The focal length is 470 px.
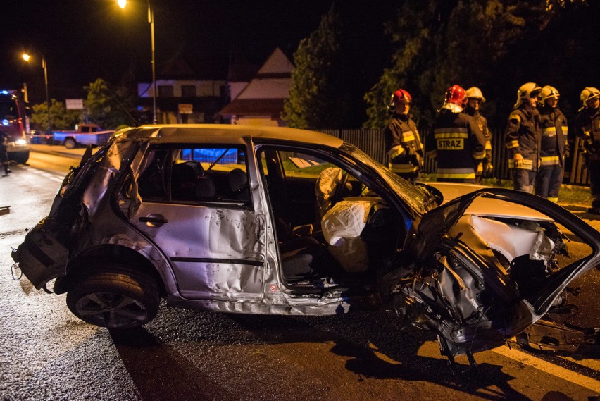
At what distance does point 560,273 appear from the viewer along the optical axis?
2.87 meters

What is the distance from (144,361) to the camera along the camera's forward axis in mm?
3246

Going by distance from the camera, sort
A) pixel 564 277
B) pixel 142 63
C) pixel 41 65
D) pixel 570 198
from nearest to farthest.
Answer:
pixel 564 277
pixel 570 198
pixel 41 65
pixel 142 63

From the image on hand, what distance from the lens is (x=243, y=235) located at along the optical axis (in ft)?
10.9

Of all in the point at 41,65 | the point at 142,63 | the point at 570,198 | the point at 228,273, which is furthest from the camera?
the point at 142,63

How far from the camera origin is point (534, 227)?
10.7 ft

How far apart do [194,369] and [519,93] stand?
230 inches

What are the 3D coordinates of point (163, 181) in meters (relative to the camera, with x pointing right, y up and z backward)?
(-1.03, 0.14, -3.52)

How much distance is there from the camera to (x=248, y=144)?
3465 millimetres

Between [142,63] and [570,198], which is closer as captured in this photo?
[570,198]

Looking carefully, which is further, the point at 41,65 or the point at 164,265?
the point at 41,65

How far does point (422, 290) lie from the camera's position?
2.86 metres

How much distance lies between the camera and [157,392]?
2.86 m

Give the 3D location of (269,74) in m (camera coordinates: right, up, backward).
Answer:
(-2.24, 9.23, -34.16)

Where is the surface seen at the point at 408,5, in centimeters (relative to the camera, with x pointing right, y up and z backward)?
(331, 595, -1427)

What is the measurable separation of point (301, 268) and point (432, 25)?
12775 millimetres

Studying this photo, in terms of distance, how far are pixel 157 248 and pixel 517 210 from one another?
262cm

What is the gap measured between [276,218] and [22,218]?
569cm

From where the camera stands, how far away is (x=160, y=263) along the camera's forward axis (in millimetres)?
3369

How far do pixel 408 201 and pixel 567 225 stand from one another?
42.6 inches

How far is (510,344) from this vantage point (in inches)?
135

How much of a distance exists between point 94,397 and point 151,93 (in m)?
44.5

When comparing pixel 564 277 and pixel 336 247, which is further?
pixel 336 247
